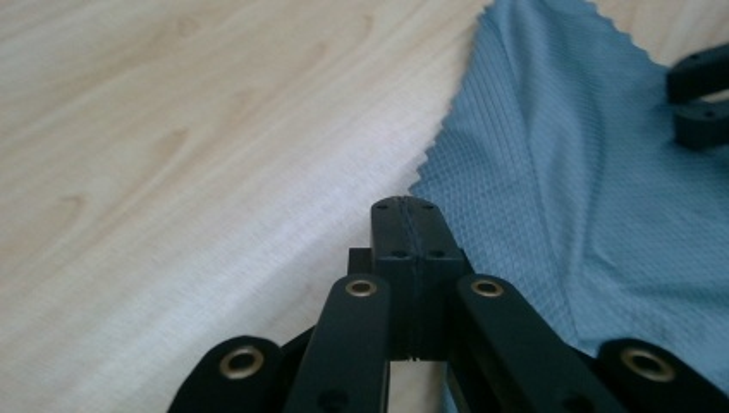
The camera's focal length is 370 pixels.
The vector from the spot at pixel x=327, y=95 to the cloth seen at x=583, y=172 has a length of 12.5 centimeters.
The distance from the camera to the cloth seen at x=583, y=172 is 16.8 centimeters.
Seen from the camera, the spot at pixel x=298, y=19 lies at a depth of 20.4 centimeters.
